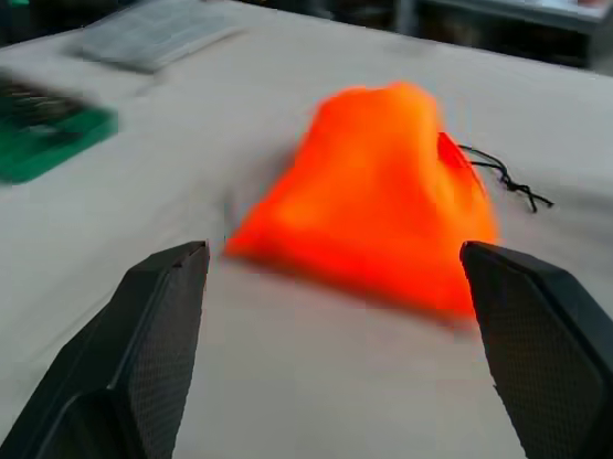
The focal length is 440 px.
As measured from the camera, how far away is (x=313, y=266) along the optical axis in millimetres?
228

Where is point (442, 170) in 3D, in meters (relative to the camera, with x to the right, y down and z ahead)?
(0.072, -0.032, 0.234)

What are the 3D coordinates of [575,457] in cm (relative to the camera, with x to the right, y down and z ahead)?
(4.0, 3.4, 6.5)

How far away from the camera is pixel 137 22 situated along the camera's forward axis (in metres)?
0.504

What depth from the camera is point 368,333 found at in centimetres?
20.4

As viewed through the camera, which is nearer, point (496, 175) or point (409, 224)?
point (409, 224)

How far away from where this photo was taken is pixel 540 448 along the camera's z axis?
2.86 inches

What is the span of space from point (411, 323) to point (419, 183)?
0.069m

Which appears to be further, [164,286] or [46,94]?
[46,94]

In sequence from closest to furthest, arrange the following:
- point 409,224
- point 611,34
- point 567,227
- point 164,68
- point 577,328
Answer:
point 577,328 < point 409,224 < point 567,227 < point 164,68 < point 611,34

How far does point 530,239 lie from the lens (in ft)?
0.883

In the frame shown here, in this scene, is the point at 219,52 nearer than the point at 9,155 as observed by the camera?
No

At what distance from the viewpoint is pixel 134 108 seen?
379 millimetres

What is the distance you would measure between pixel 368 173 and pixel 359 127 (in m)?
0.031

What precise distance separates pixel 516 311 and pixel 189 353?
63mm

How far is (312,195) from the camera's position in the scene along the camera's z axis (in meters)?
0.229

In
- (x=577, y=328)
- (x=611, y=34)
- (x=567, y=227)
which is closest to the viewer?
(x=577, y=328)

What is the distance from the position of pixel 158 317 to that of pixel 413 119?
0.200 meters

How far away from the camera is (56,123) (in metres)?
0.315

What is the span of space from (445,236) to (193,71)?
14.22 inches

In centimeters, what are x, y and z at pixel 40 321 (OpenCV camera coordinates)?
(-12.3, 4.3, 19.7)

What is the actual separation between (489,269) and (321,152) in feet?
0.530

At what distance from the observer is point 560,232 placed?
10.92 inches
